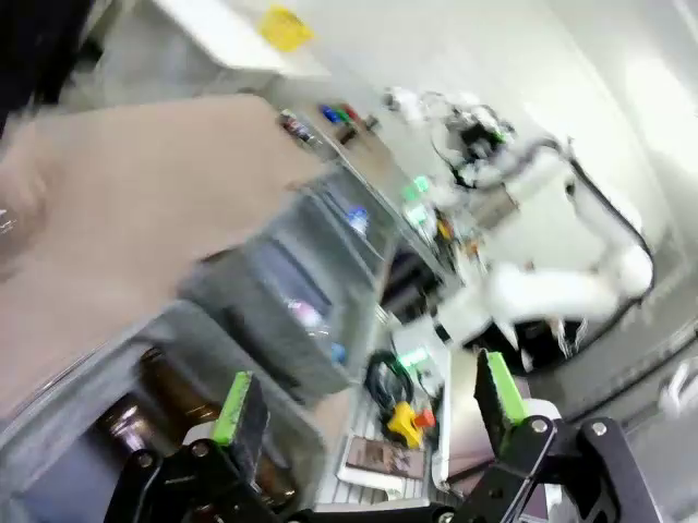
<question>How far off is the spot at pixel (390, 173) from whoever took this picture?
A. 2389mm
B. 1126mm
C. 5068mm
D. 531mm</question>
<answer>A. 2389mm</answer>
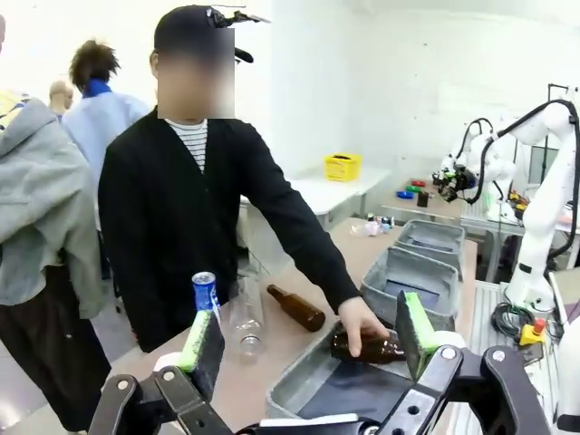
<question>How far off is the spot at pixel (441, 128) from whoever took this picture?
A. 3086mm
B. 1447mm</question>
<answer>A. 3086mm</answer>
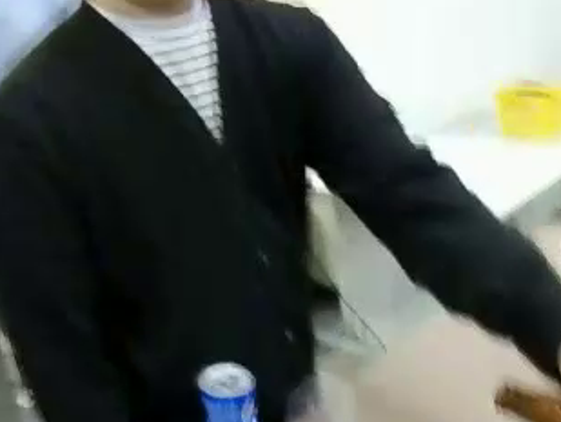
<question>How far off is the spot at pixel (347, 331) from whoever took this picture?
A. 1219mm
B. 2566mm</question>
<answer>B. 2566mm</answer>
